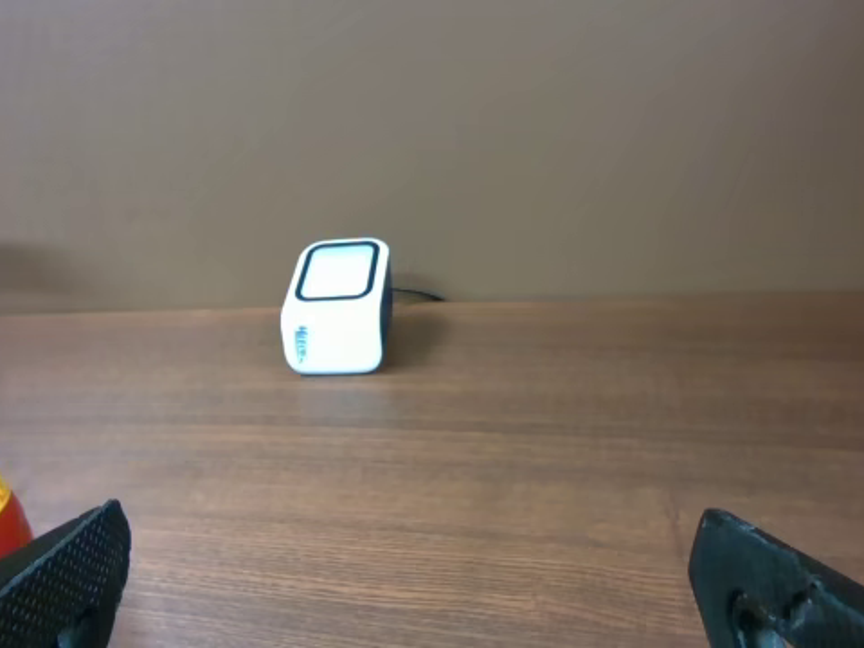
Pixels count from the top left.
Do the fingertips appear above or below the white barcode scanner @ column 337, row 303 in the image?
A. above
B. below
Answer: B
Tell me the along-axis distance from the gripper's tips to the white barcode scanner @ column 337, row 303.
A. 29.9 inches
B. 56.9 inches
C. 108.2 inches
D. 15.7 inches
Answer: D
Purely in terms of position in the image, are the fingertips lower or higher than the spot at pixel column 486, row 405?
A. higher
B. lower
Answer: B
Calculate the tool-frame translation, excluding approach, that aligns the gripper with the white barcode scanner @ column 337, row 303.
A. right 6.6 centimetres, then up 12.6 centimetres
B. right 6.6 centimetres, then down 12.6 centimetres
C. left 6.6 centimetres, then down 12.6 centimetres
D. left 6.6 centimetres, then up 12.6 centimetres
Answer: C
